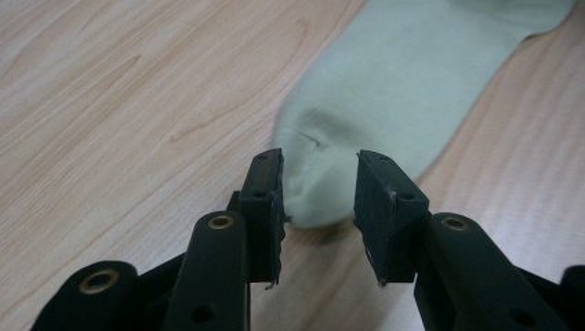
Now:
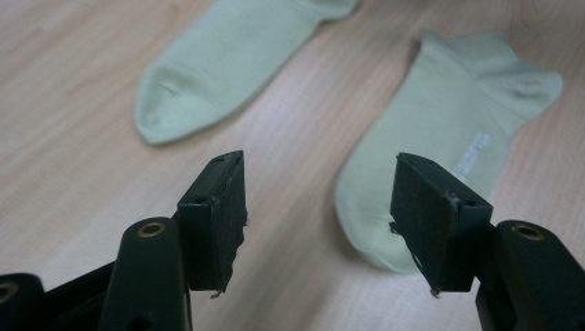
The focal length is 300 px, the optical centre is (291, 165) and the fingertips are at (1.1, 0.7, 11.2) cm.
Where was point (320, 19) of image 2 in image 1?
[526, 36]
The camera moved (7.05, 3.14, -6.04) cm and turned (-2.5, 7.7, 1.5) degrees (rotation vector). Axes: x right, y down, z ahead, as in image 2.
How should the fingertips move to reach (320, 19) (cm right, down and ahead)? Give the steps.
Match in image 1: (526, 36)
Lens distortion: small
Without the rotation = (526, 36) rotated by (2.5, -7.7, -1.5) degrees = (467, 27)
Shift in x = 467 - 320 = 147 px
Pixels from centre = 467 - 291 = 176 px
Depth = (focal length * move right - pixels from centre * move ahead) / shift = (300 * 7.05 - 176 * (-6.04)) / 147 = (2115 - (-1063.04)) / 147 = 3178.04 / 147 = 21.6 cm
Right of the camera = (x - centre x) * depth / focal length = (320 - 291) * 21.6 / 300 = 2.1 cm
Down from the camera = (y - centre y) * depth / focal length = (19 - 165) * 21.6 / 300 = -10.5 cm
Offset = (right, down, depth) - fingertips = (2.1, -10.5, 21.6) - (1.1, 0.7, 11.2) = (1.0, -11.2, 10.4) cm
Is that point where the fingertips would close? no
